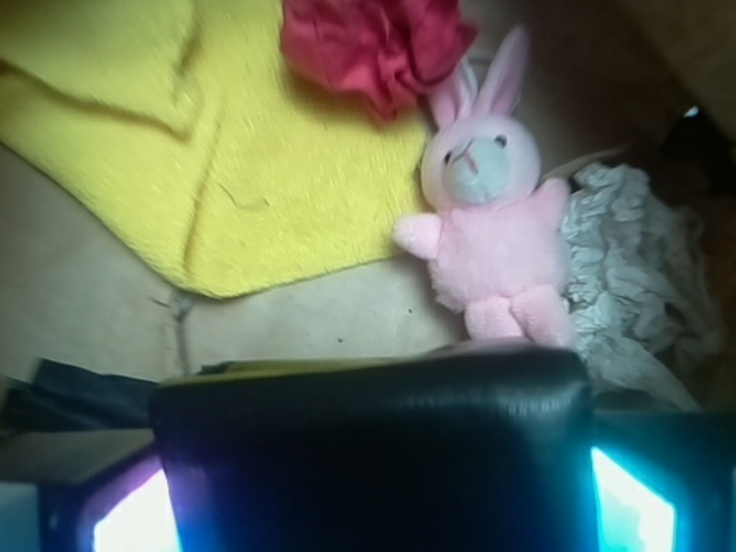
Along the camera's viewing axis, the spot at pixel <217, 195> is 15 cm out.
From the spot at pixel <163, 171> to the spot at pixel <217, 195> it is 2 cm.
Along the camera's viewing axis, the spot at pixel <218, 114> is 15 cm out.
The z-distance from the camera to the spot at pixel <163, 171> is 14 cm.
Along the camera's viewing axis, the spot at pixel <343, 271> is 16 cm out.
The spot at pixel <514, 241> and the spot at pixel <343, 271> are 6 cm apart.
The depth at the spot at pixel <514, 241> is 14 cm.
Relative to the camera, the spot at pixel <454, 84> sits at a depth of 15 cm.
